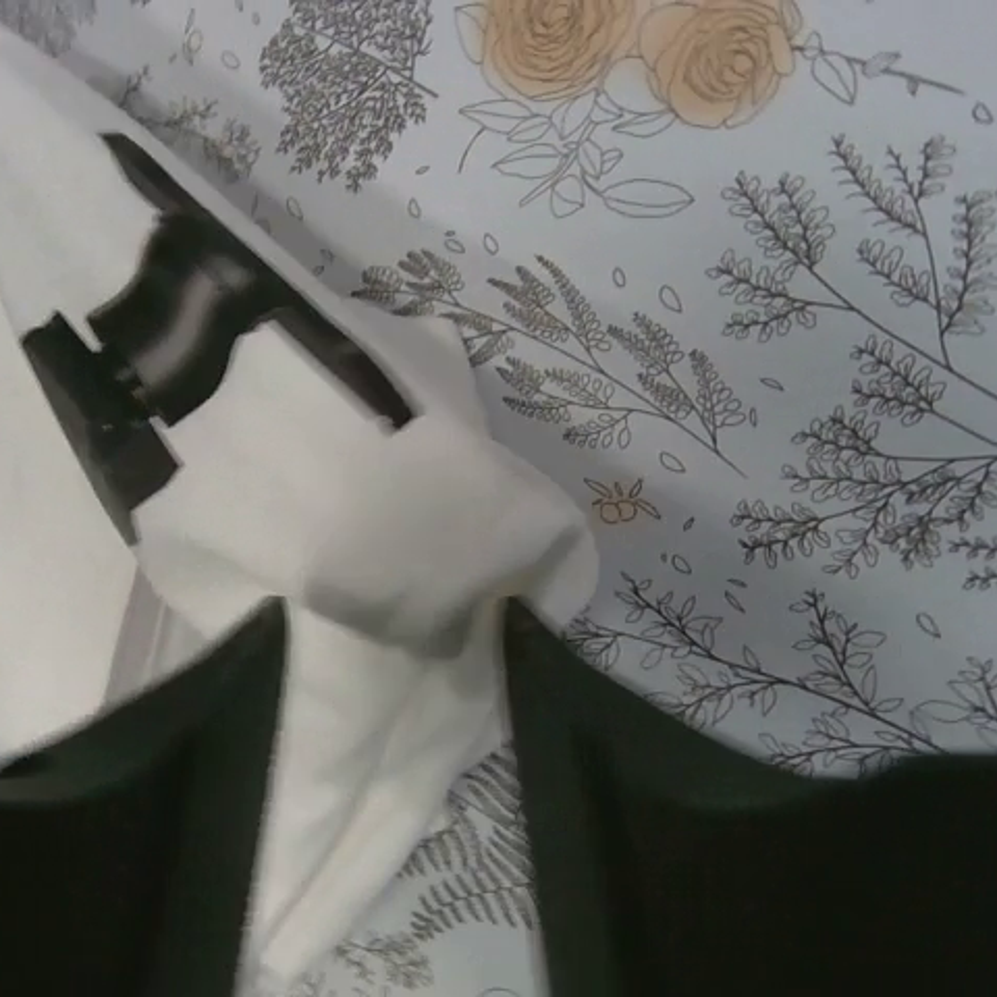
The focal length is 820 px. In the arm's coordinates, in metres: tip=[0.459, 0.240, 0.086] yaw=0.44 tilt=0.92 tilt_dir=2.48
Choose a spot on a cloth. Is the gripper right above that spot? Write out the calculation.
Cloth: at (393, 539)
Going straight down, the gripper lands at: (463, 588)
Error right in the image ≈ -0.014 m
Error up in the image ≈ 0.010 m
Image right, in the arm's axes = (cos(yaw), sin(yaw)) = (cos(0.44), sin(0.44)) = (0.905, 0.426)
Image up, in the arm's axes = (-sin(yaw), cos(yaw)) = (-0.426, 0.905)
Move = error right × image right + error up × image up = -0.014 × (0.905, 0.426) + 0.010 × (-0.426, 0.905) = (-0.017, 0.003) m
New position = tip + move = (0.459, 0.240) + (-0.017, 0.003) = (0.442, 0.243) m
Distance to move = √((-0.017)² + 0.003²) = 0.017 m
Lined up (within 0.02 m)? 0.017 < 0.02, so yes
